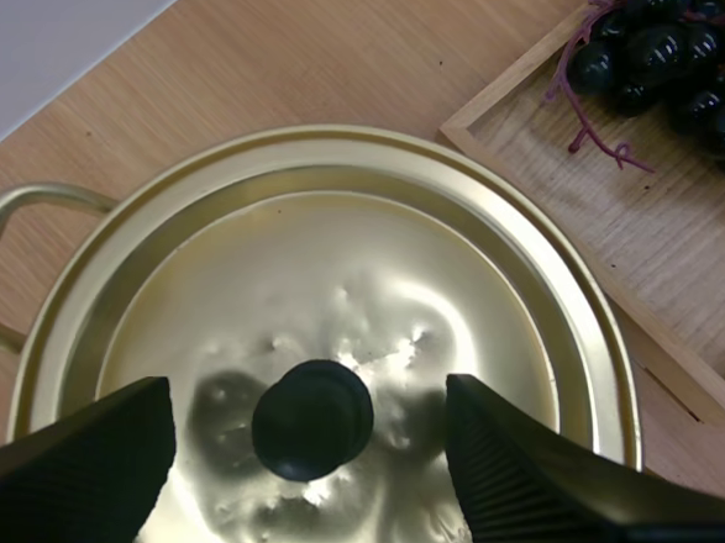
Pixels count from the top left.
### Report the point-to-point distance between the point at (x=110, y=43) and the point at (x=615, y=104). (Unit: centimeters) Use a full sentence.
distance from the point at (x=110, y=43) to the point at (x=615, y=104) is roughly 23.6 cm

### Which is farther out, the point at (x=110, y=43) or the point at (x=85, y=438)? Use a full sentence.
Of the point at (x=110, y=43) and the point at (x=85, y=438), the more remote from the camera is the point at (x=110, y=43).

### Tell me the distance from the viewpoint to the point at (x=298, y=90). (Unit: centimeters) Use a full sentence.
From the viewpoint of this photo, the point at (x=298, y=90) is 23.1 cm away.

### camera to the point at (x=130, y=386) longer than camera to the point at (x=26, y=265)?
No

